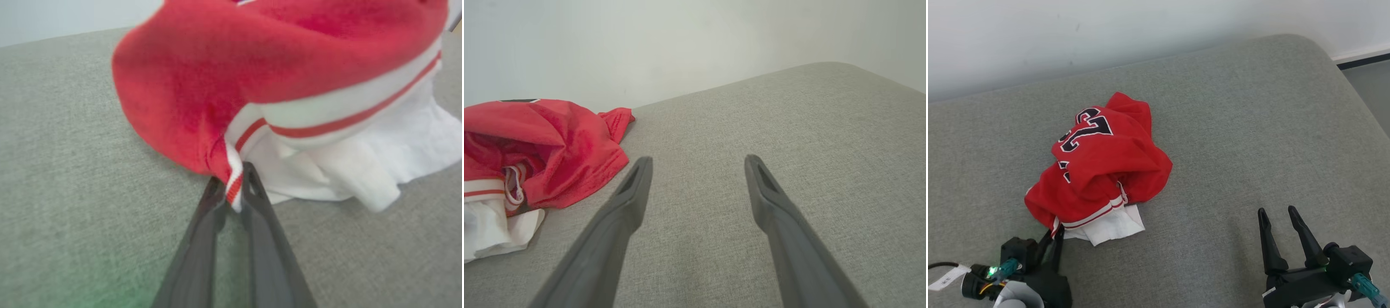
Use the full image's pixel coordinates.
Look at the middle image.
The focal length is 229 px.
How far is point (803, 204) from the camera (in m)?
0.187
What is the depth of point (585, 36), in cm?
50.3
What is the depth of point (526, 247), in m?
0.204
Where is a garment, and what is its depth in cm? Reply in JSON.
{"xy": [513, 157], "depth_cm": 22.0}
